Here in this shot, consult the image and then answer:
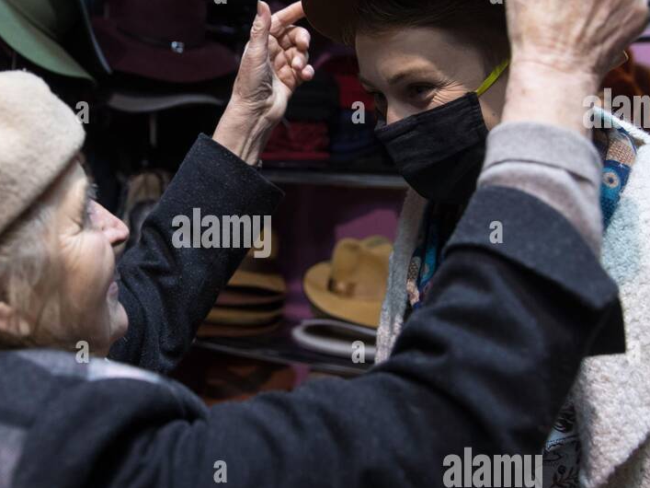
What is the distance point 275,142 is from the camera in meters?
2.55

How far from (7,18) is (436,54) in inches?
52.5

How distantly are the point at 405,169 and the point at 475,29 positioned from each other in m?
0.21

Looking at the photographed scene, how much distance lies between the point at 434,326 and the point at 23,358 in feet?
1.28

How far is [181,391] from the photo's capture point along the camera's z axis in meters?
0.73

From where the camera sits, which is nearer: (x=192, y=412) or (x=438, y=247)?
(x=192, y=412)

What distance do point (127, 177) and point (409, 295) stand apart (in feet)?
5.27

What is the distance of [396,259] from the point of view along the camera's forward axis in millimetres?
1278

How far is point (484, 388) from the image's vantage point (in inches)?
25.1

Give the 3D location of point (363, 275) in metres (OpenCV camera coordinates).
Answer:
(0.12, 0.11, 2.50)

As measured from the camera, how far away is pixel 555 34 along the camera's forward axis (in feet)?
2.45

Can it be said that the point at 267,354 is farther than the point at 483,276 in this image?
Yes

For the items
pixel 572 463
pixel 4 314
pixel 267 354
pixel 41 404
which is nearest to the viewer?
pixel 41 404

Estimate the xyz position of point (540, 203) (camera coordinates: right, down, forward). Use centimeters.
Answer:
(19, -3, 68)

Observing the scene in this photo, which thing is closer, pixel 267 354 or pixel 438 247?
pixel 438 247

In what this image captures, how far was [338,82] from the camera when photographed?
255cm

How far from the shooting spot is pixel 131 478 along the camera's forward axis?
619mm

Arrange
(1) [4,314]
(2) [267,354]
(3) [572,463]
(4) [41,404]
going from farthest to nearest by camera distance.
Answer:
(2) [267,354]
(3) [572,463]
(1) [4,314]
(4) [41,404]

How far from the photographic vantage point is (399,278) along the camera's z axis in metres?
1.26

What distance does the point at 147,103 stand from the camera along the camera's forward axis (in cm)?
233

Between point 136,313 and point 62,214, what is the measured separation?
0.36 metres

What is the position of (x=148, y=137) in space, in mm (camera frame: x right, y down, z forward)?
(-653, -393, 2687)

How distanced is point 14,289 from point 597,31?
64 centimetres
